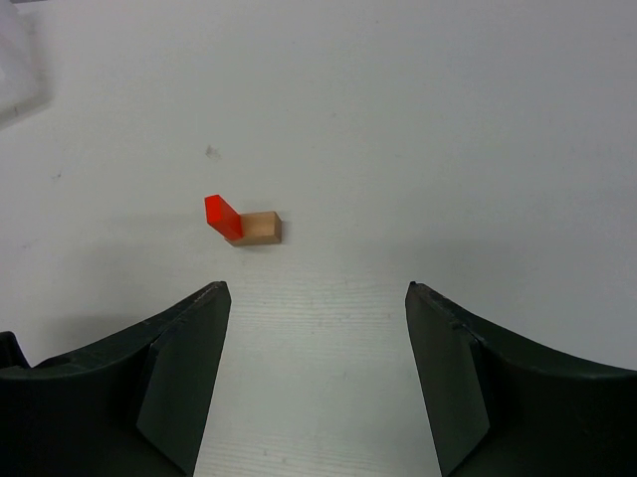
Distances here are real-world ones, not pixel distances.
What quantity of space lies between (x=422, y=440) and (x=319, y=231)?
0.655 ft

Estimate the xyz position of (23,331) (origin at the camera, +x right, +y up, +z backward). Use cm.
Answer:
(-30.4, -9.9, -40.4)

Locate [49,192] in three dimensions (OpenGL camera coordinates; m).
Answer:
(-0.312, 0.052, -0.455)

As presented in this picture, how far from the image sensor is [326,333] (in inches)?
13.76

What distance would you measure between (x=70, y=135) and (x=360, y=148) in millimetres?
358

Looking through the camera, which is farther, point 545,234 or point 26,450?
point 545,234

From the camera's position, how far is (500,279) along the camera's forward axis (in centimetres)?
33.7

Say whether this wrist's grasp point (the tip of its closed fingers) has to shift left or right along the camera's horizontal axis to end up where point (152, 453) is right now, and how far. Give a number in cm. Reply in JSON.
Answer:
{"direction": "left", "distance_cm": 3.5}

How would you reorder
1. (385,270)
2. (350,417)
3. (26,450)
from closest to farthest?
(26,450)
(350,417)
(385,270)

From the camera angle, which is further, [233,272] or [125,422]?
[233,272]

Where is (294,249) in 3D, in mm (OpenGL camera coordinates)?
(-20, -13, -379)

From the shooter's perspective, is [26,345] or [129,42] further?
[129,42]

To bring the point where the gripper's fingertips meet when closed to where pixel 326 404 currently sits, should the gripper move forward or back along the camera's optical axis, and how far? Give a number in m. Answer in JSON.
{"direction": "forward", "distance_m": 0.182}

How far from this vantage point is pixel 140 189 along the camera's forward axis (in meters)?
0.433

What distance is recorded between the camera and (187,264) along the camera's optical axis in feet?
1.293

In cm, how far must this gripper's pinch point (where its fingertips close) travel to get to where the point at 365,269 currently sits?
21.7

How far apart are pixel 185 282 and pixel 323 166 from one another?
18.1cm

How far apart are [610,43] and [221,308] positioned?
1.526ft

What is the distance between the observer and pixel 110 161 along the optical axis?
1.485ft

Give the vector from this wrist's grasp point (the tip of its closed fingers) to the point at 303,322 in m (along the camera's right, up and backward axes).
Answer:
(-0.011, -0.057, -0.207)

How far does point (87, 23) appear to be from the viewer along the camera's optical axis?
53.7 centimetres

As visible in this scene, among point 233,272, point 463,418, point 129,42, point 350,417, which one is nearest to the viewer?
point 463,418

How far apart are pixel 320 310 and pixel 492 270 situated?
155 mm

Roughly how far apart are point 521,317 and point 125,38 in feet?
1.866

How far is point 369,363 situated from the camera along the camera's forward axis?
33.6 cm

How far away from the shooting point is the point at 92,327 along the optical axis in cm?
39.2

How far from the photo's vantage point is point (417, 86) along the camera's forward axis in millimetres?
411
